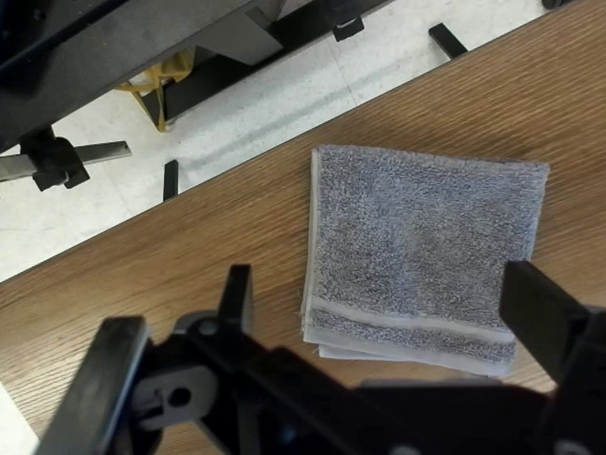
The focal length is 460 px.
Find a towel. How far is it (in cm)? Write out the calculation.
Position in the image: (423, 218)
Opposite edges: (412, 360), (431, 155)
Size in pixels = √((431 − 412)² + (360 − 155)²) = 206 px
Actual size ≈ 17.2 cm
Depth = focal length × actual size / size in pixels = 460 × 17.2 / 206 = 38.4 cm
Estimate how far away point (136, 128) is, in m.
1.14
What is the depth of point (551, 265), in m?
0.38
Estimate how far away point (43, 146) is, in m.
0.39
